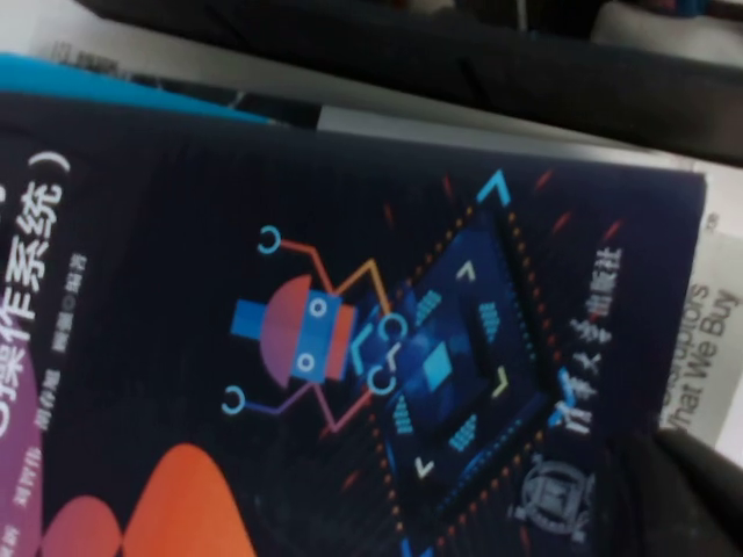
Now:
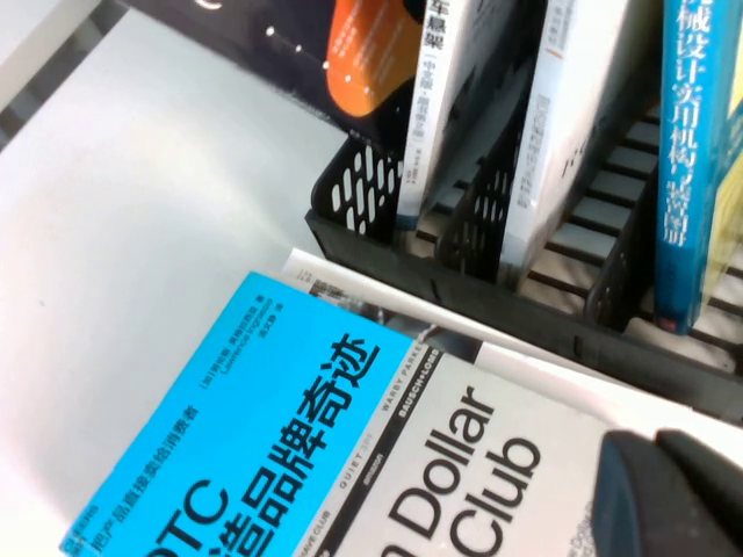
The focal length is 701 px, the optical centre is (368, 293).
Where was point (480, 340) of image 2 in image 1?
[317, 105]
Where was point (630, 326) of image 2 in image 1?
[603, 18]
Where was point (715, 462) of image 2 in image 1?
on the gripper
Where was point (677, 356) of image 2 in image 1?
[646, 59]
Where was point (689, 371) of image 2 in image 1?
[673, 87]
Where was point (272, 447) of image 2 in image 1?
out of view
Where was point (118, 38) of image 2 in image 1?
out of view
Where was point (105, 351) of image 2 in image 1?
out of view
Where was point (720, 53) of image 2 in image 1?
out of view
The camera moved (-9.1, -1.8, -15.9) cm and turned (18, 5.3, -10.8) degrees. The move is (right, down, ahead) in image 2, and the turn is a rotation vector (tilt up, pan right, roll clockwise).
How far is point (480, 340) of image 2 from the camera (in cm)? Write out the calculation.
Same point in image 1: (317, 105)
Lens distortion: small
Corrected for the turn = (317, 105) rotated by (-18, -5.3, 10.8) degrees = (269, 316)
Disparity in x = 269 − 480 = -211 px
Pixels from centre = 269 − 368 = -99 px
Depth = (focal length × move right − pixels from centre × move ahead) / disparity = (701 × (-9.1) − (-99) × (-15.9)) / (-211) = (-6379.1 − 1574.1) / (-211) = -7953.2 / (-211) = 37.7 cm
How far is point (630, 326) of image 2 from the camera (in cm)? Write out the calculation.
Same point in image 1: (603, 18)
Lens distortion: small
Corrected for the turn = (603, 18) rotated by (-18, -5.3, 10.8) degrees = (545, 292)
Disparity in x = 545 − 630 = -85 px
Pixels from centre = 545 − 368 = 177 px
Depth = (focal length × move right − pixels from centre × move ahead) / disparity = (701 × (-9.1) − 177 × (-15.9)) / (-85) = (-6379.1 − (-2814.3)) / (-85) = -3564.8 / (-85) = 41.9 cm
